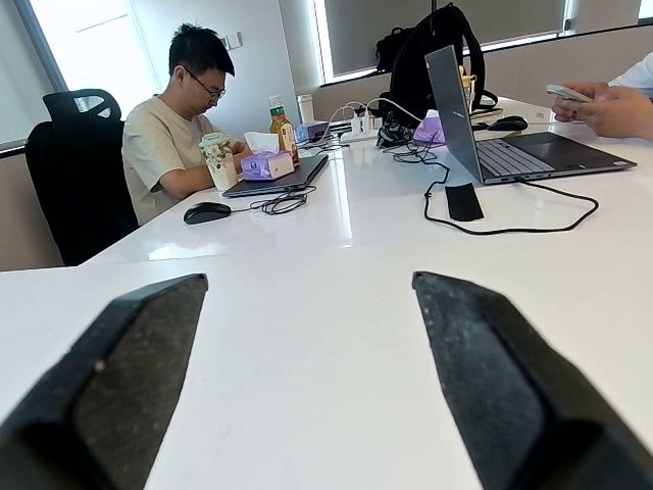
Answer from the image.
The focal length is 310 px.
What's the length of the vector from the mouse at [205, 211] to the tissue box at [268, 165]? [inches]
8.7 in.
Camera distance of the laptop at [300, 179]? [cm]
79.3 cm.
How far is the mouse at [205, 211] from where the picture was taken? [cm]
68.5 cm.
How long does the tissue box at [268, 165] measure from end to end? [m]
0.139 m.
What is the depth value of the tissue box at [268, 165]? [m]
0.809 m.
